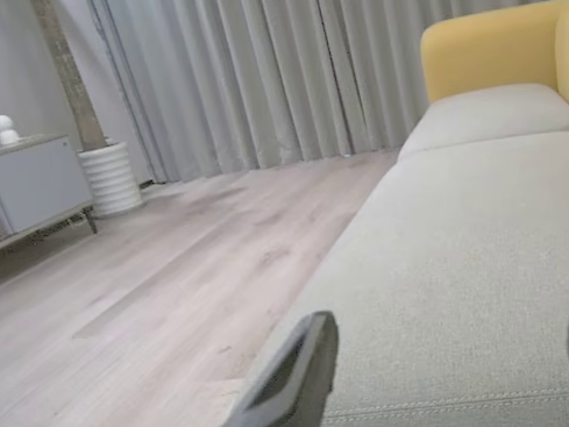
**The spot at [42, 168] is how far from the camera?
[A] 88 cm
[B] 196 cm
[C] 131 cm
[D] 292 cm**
D

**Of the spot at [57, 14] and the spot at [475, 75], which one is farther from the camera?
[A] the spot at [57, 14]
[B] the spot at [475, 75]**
A

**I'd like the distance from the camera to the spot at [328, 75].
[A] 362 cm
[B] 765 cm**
A

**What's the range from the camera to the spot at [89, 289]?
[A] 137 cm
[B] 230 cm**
B

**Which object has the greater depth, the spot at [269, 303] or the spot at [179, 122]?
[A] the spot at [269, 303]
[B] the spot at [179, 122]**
B

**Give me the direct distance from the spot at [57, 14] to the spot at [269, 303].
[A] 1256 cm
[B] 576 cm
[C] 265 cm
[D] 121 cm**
C

